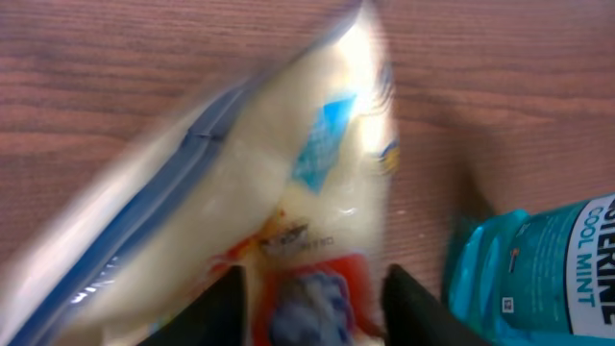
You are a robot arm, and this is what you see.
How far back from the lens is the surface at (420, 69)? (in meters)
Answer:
0.236 meters from the camera.
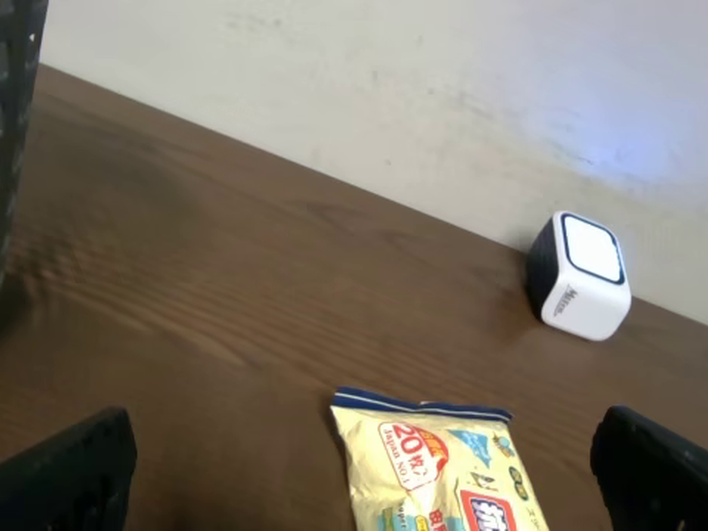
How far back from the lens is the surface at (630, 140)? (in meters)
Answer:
0.555 meters from the camera.
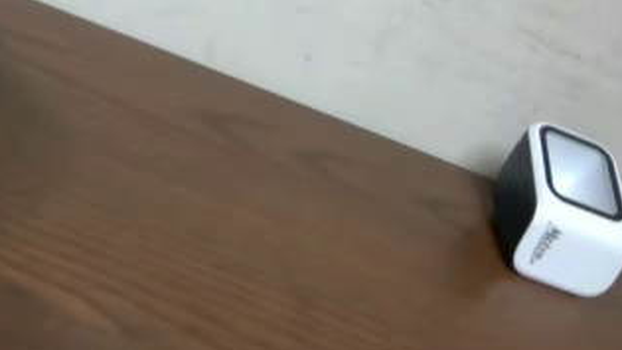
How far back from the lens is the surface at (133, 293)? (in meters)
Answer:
0.331 meters from the camera.
